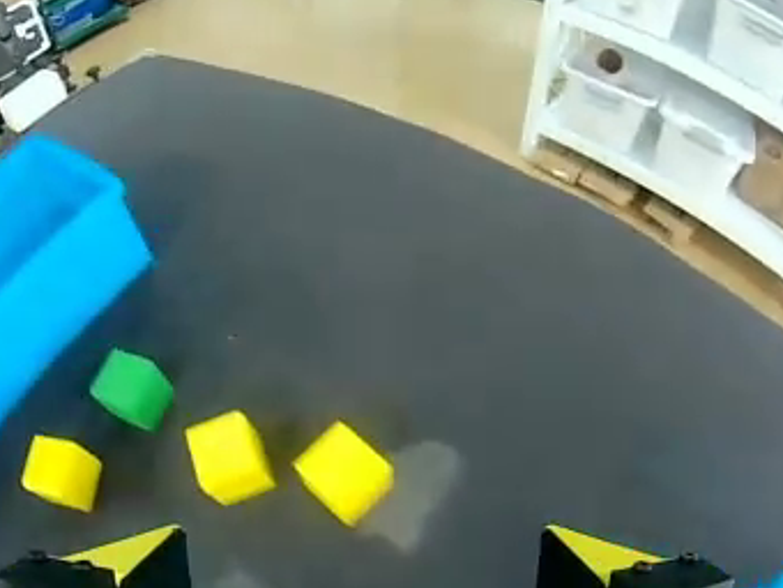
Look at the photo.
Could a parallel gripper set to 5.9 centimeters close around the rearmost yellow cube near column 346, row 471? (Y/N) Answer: Y
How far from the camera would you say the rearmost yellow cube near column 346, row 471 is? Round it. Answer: about 21 centimeters
